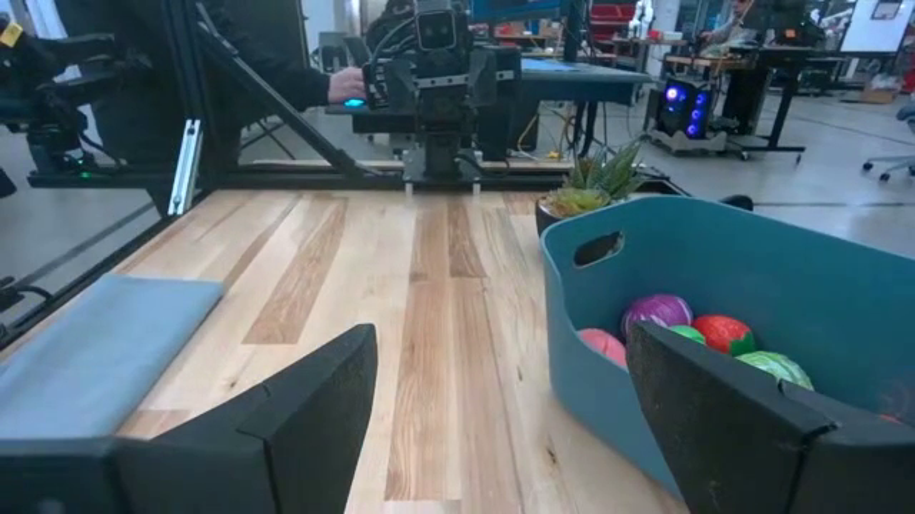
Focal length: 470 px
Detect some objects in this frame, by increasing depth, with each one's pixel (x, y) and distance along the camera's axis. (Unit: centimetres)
- teal plastic basket: [844, 311]; 31.4 cm
- pink ball: [596, 339]; 32.3 cm
- gray cloth: [83, 374]; 32.9 cm
- red ball: [725, 334]; 34.1 cm
- purple ball: [664, 310]; 36.3 cm
- potted succulent plant: [601, 180]; 51.9 cm
- black computer tower: [747, 89]; 437.5 cm
- black computer tower: [685, 106]; 446.0 cm

